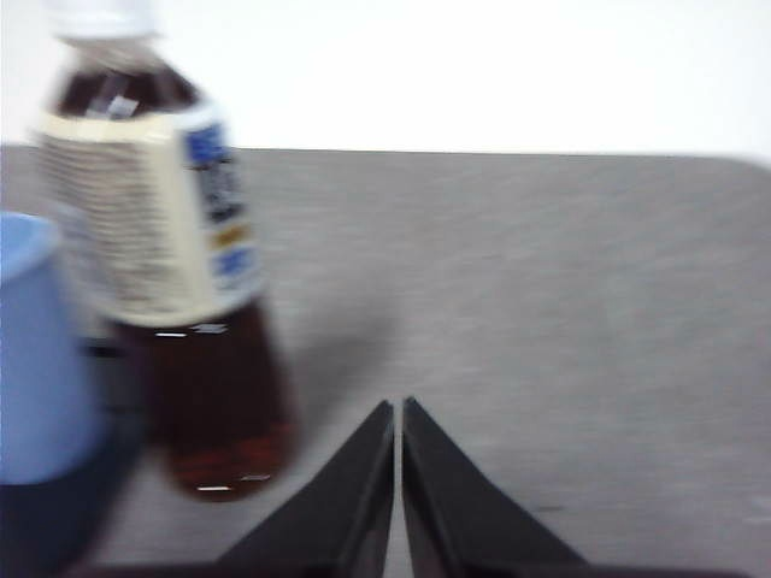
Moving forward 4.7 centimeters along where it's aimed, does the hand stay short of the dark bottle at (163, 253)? Yes.
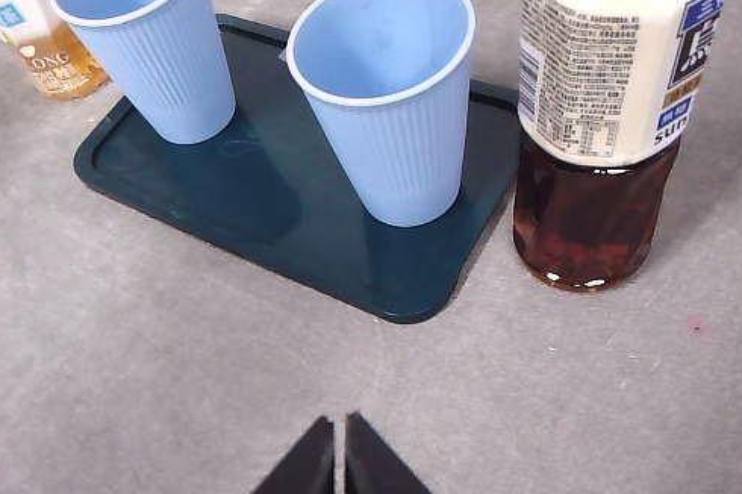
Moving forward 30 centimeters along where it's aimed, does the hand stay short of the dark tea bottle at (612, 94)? No.
